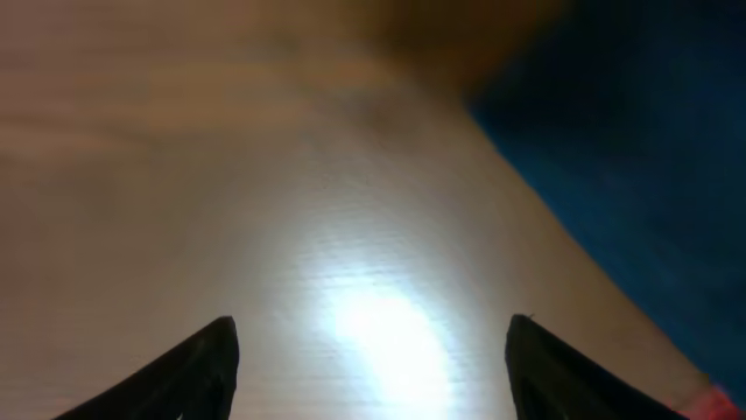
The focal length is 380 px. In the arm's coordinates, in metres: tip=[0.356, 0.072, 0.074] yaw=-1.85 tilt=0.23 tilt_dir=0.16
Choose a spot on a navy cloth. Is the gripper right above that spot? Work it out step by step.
Navy cloth: pixel (610, 114)
Spot straight below the gripper: (388, 244)
Offset right in the image: about 0.088 m
Offset up in the image: about 0.059 m
Image right, in the arm's axes = (cos(yaw), sin(yaw)) = (cos(-1.85), sin(-1.85)) = (-0.276, -0.961)
Image up, in the arm's axes = (-sin(yaw), cos(yaw)) = (0.961, -0.276)
Move = offset right * image right + offset up * image up = 0.088 * (-0.276, -0.961) + 0.059 * (0.961, -0.276) = (0.032, -0.101) m
Target = tip + move = (0.356, 0.072) + (0.032, -0.101) = (0.388, -0.029) m
Distance to move = sqrt(0.032^2 + (-0.101)^2) = 0.106 m
Lined up (within 0.02 m)? 0.106 >= 0.02, so no
